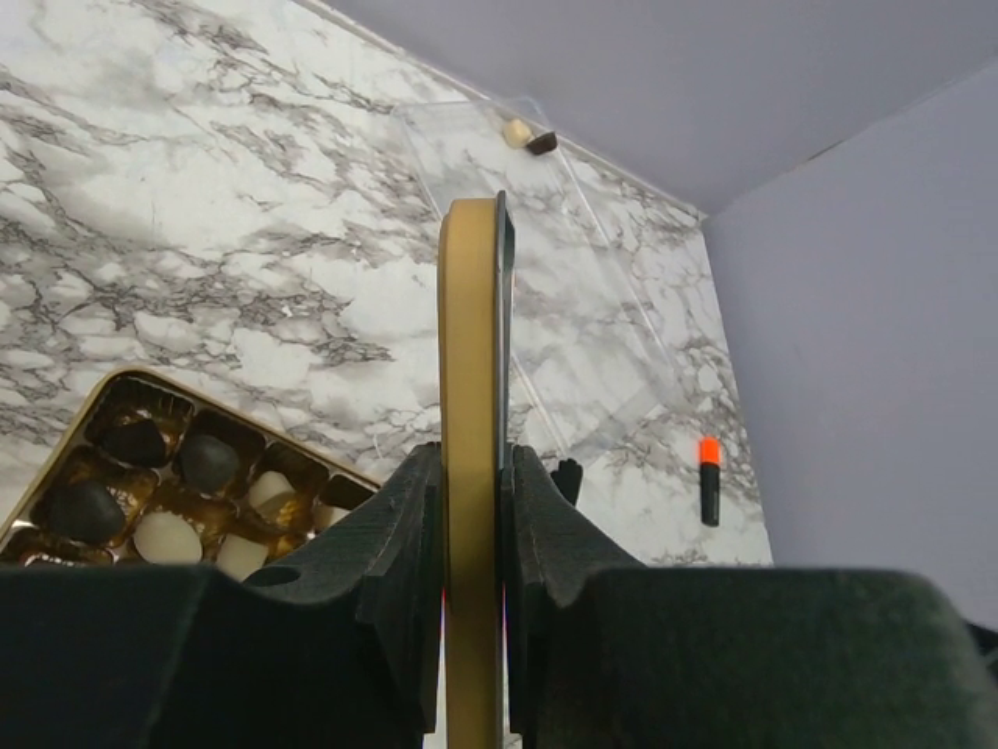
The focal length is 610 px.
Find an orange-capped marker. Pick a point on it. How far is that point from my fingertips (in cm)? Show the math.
Where the fingertips would meet: pixel (476, 459), depth ≈ 14.9 cm
Orange-capped marker: pixel (708, 445), depth ≈ 75.1 cm
Ahead = object depth − fingertip depth = 75.1 − 14.9 = 60.2 cm
Right of the fingertips ≈ 25.9 cm
Down from the fingertips ≈ 5.9 cm
Total distance = √(ahead² + right² + down²) = √(60.2² + 25.9² + 5.9²) = 65.8 cm
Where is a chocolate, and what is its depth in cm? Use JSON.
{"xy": [84, 514], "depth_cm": 30.1}
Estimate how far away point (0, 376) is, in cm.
32.6
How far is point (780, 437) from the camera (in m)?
0.838
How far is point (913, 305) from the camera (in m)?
0.739
